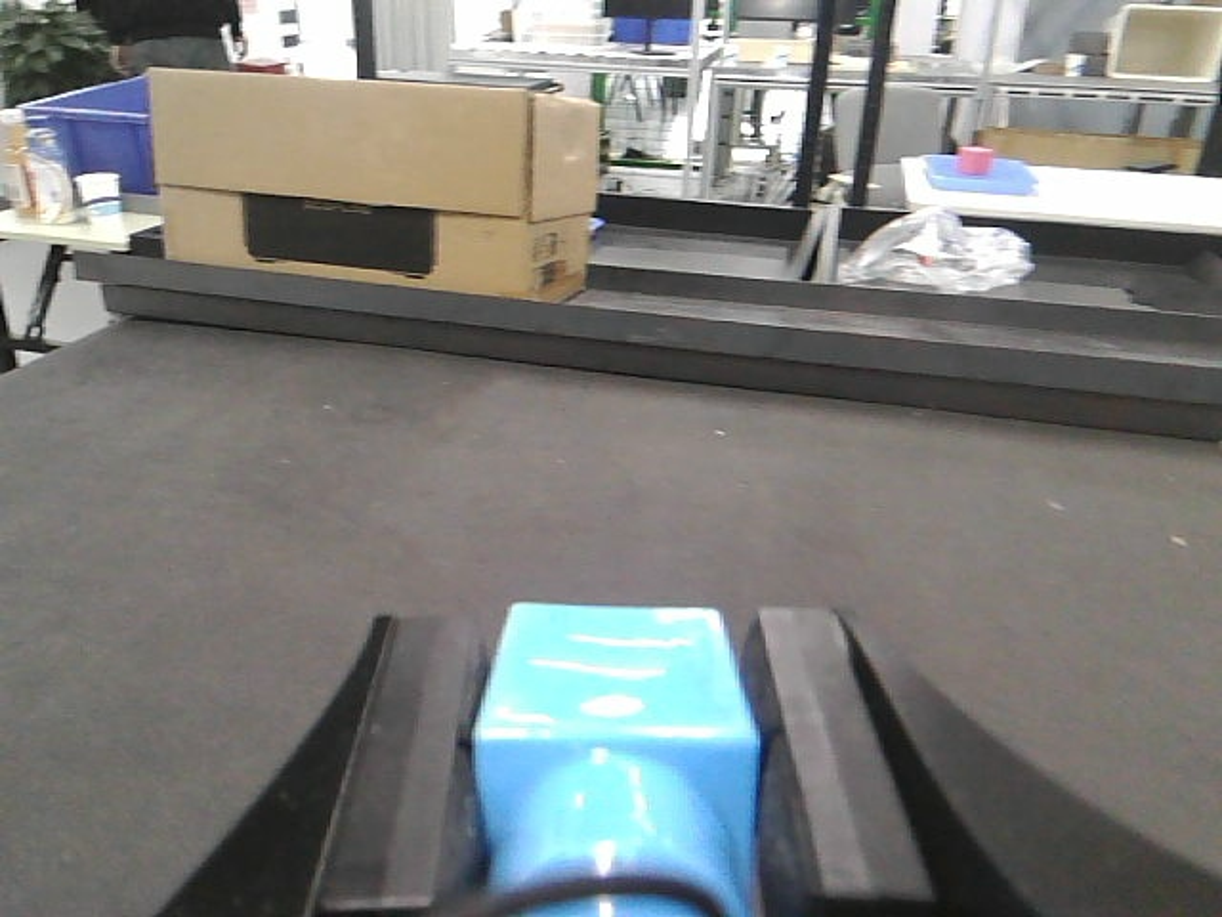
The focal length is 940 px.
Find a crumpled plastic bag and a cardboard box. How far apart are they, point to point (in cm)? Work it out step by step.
Crumpled plastic bag: at (927, 249), depth: about 168.4 cm
Cardboard box: at (363, 182), depth: about 105.9 cm
Gap across the image: about 83.9 cm
Depth gap = 168.4 - 105.9 = 62.5 cm
Straight-line distance = sqrt(gap across the image^2 + depth gap^2) = sqrt(83.9^2 + 62.5^2) = 104.6 cm
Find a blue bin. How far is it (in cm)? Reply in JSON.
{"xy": [86, 119], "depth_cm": 172.8}
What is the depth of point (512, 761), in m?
0.093
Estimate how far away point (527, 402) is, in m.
0.988
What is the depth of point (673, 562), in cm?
73.4
